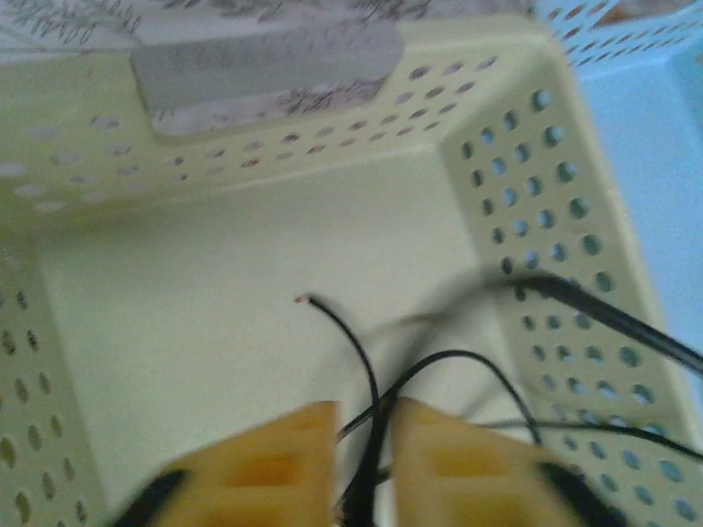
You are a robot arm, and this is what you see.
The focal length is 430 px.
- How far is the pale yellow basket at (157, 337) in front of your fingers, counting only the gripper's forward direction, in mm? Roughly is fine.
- 72 mm.
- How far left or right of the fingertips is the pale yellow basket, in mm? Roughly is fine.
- Left: 82 mm.
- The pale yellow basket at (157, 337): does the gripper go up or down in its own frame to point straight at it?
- Down.
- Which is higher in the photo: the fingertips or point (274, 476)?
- The fingertips.
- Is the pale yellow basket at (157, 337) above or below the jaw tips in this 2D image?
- Above.
